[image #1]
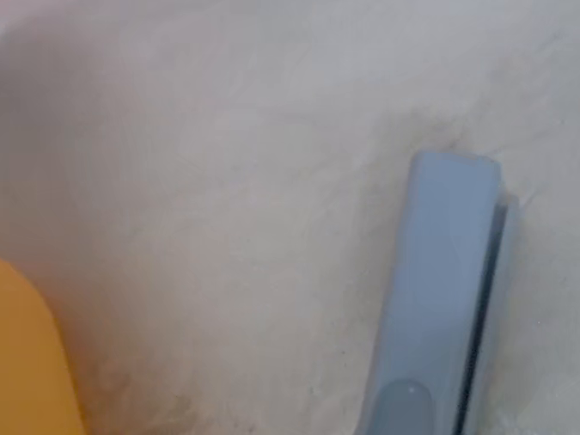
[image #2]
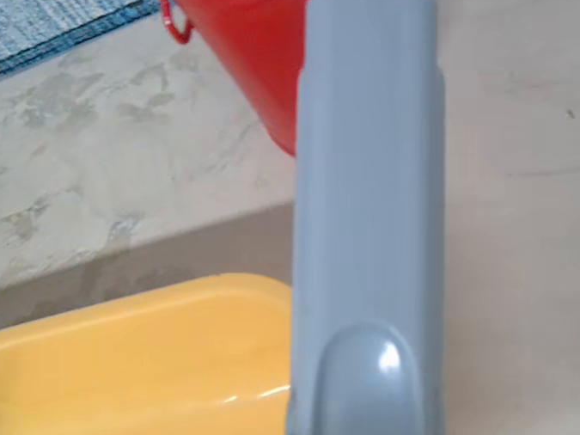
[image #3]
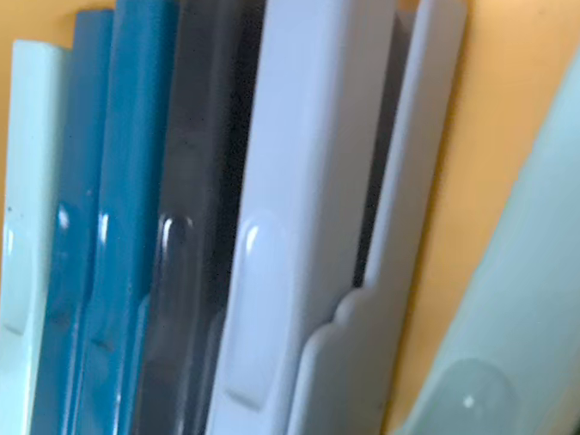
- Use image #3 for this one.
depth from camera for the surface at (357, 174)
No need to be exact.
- 0.11 meters
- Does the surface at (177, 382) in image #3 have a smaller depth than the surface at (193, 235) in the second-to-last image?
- yes
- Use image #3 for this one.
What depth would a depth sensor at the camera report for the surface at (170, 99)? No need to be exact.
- 0.14 meters
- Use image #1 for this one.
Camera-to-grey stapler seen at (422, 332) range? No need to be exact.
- 0.12 meters
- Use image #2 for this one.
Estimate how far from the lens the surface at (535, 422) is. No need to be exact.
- 0.21 meters
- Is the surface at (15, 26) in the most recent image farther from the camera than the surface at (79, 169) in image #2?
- no
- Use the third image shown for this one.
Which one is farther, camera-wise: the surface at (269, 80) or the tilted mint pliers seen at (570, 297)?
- the surface at (269, 80)
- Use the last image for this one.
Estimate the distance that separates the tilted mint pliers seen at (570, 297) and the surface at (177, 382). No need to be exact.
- 0.09 meters
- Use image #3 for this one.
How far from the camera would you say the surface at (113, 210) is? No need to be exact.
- 0.16 meters
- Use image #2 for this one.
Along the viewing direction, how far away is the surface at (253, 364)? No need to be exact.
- 0.24 meters
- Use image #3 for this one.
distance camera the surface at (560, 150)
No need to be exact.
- 0.08 meters
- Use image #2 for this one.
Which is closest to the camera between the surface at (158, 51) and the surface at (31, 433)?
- the surface at (31, 433)
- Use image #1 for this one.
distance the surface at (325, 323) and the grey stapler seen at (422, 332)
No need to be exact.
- 0.05 meters
